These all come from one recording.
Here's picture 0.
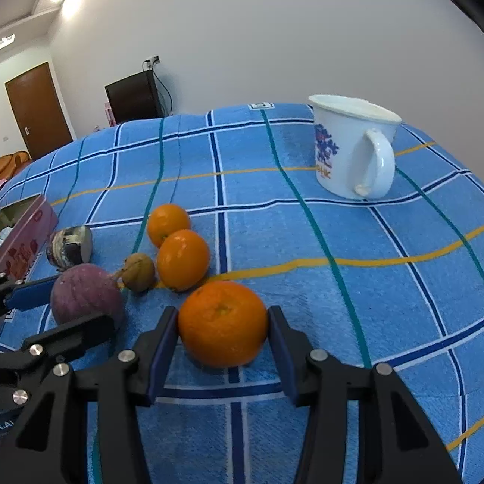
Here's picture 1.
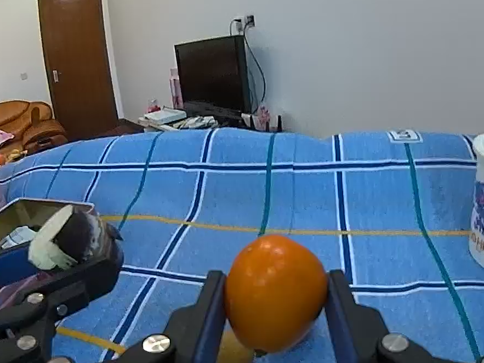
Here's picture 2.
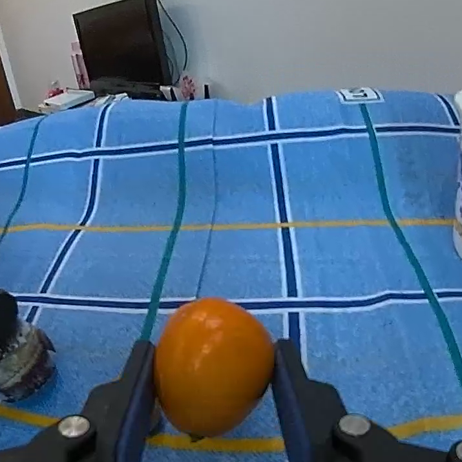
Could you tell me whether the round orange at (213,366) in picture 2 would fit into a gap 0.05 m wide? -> yes
